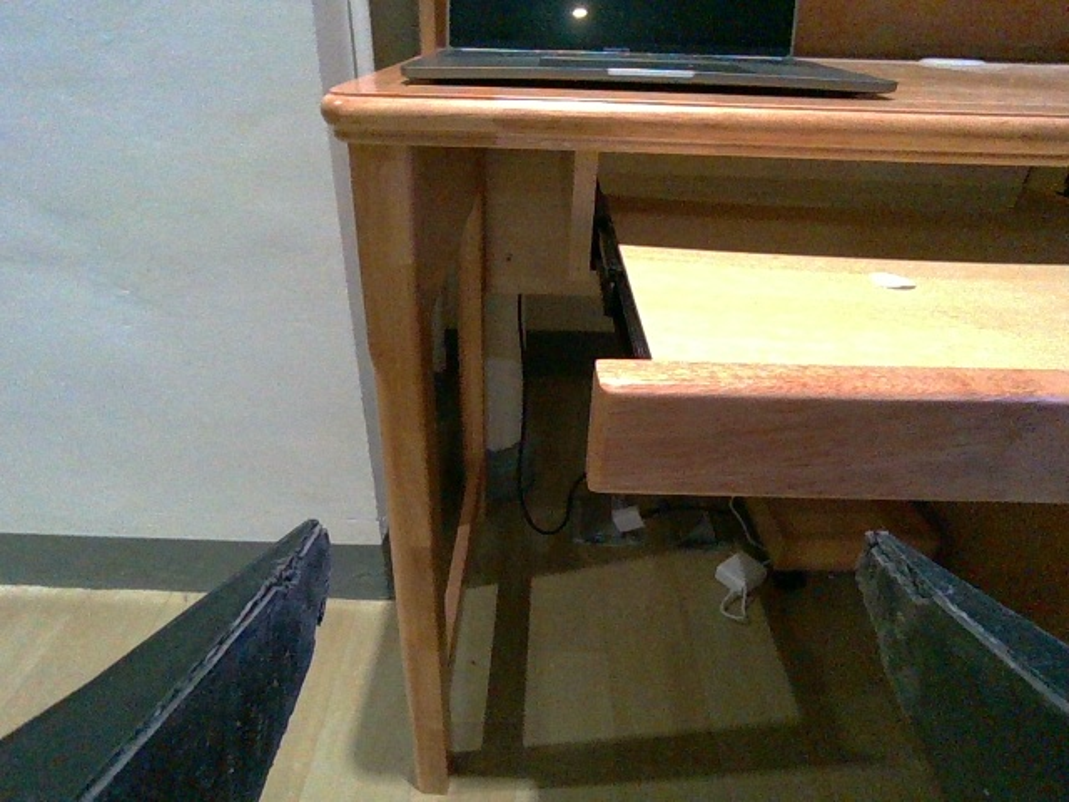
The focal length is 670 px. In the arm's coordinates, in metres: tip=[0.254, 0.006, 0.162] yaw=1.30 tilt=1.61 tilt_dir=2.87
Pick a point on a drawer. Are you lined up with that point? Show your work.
Drawer: pixel (814, 371)
Spot straight below the gripper: (572, 765)
Gap right in the picture ≈ 0.087 m
Gap up in the picture ≈ 0.127 m
Picture right, in the arm's axes = (cos(yaw), sin(yaw)) = (cos(1.30), sin(1.30)) = (0.267, 0.964)
Picture up, in the arm's axes = (-sin(yaw), cos(yaw)) = (-0.964, 0.267)
Move = gap right × picture right + gap up × picture up = 0.087 × (0.267, 0.964) + 0.127 × (-0.964, 0.267) = (-0.099, 0.118) m
New position = tip + move = (0.254, 0.006) + (-0.099, 0.118) = (0.155, 0.124) m
Length of the move = √((-0.099)² + 0.118²) = 0.154 m
Lined up (within 0.02 m)? 0.154 ≥ 0.02, so no
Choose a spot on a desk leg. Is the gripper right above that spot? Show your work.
Desk leg: pixel (413, 192)
Spot straight below the gripper: (572, 765)
Gap right in the picture ≈ -0.081 m
Gap up in the picture ≈ 0.332 m
Picture right, in the arm's axes = (cos(yaw), sin(yaw)) = (cos(1.30), sin(1.30)) = (0.267, 0.964)
Picture up, in the arm's axes = (-sin(yaw), cos(yaw)) = (-0.964, 0.267)
Move = gap right × picture right + gap up × picture up = -0.081 × (0.267, 0.964) + 0.332 × (-0.964, 0.267) = (-0.342, 0.011) m
New position = tip + move = (0.254, 0.006) + (-0.342, 0.011) = (-0.088, 0.017) m
Length of the move = √((-0.342)² + 0.011²) = 0.342 m
Lined up (within 0.02 m)? 0.342 ≥ 0.02, so no
